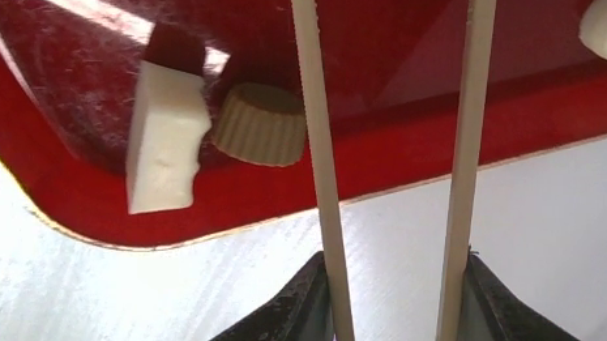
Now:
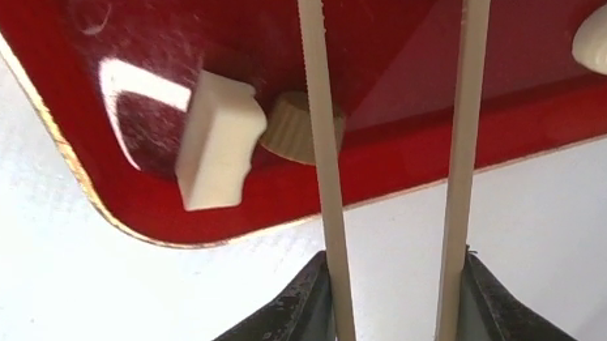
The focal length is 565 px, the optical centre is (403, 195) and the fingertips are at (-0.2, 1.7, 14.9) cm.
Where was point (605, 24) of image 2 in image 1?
out of view
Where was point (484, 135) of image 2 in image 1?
[486, 133]
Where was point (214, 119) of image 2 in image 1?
[148, 118]
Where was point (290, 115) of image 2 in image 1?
[240, 112]
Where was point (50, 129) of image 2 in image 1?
out of view
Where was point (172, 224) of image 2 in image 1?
[121, 226]
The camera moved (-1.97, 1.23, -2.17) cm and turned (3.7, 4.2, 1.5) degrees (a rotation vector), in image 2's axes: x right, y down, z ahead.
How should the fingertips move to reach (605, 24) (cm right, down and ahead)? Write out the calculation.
Same point in image 1: out of view, so can't triangulate
Depth: about 18.8 cm
Right of the camera = (x - centre x) * depth / focal length = (605 - 403) * 18.8 / 565 = 6.7 cm
Down from the camera = (y - centre y) * depth / focal length = (24 - 195) * 18.8 / 565 = -5.7 cm
Offset = (right, down, depth) - fingertips = (6.7, -5.7, 18.8) - (-0.2, 1.7, 14.9) = (6.9, -7.4, 3.9) cm
Between the fingers? no
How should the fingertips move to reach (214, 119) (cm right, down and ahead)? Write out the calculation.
Same point in image 1: (148, 118)
Lens distortion: small
Corrected for the turn = (148, 118) rotated by (-3.7, -4.2, -1.5) degrees = (97, 160)
Parallax in x = 97 - 214 = -117 px
Pixels from centre = 97 - 403 = -306 px
Depth = (focal length * move right - pixels from centre * move ahead) / parallax = (565 * (-1.97) - (-306) * (-2.17)) / (-117) = (-1113.05 - 664.02) / (-117) = -1777.07 / (-117) = 15.2 cm
Right of the camera = (x - centre x) * depth / focal length = (214 - 403) * 15.2 / 565 = -5.1 cm
Down from the camera = (y - centre y) * depth / focal length = (119 - 195) * 15.2 / 565 = -2.0 cm
Offset = (right, down, depth) - fingertips = (-5.1, -2.0, 15.2) - (-0.2, 1.7, 14.9) = (-4.9, -3.7, 0.3) cm
Between the fingers? no
